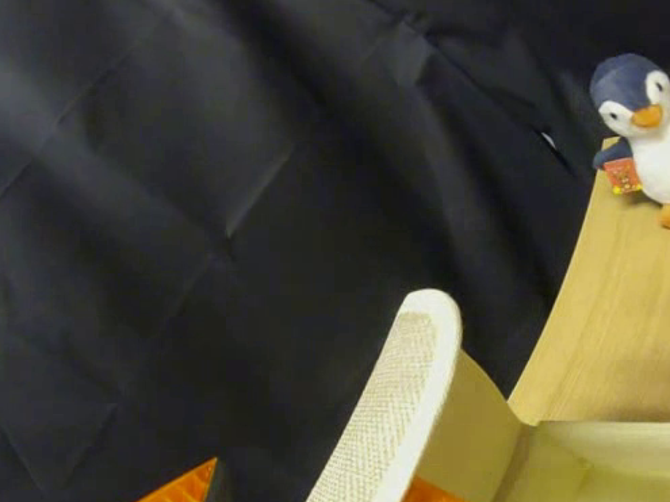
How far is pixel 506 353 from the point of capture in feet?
3.225

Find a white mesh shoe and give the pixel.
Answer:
[351,479]

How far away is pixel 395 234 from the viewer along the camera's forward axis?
0.861 metres

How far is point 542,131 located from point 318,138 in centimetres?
49.5

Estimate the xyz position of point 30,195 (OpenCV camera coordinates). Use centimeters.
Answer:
(-49.3, -11.5, 60.1)

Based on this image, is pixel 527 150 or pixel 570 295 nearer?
pixel 570 295

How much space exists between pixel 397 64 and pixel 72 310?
78.6 centimetres

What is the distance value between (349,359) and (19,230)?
2.118 ft

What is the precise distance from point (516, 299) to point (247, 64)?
2.654ft

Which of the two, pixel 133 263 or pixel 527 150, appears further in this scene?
pixel 527 150

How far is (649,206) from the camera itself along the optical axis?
48.3cm

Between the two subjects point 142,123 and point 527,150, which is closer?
point 142,123

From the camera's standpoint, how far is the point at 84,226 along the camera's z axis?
2.089 ft

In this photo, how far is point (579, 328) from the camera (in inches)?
18.89

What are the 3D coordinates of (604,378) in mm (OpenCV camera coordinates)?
(305, 152, 410)

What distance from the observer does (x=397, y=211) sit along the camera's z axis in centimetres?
86.6

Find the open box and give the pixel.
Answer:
(662, 493)

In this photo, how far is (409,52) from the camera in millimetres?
793

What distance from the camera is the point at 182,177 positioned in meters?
0.702
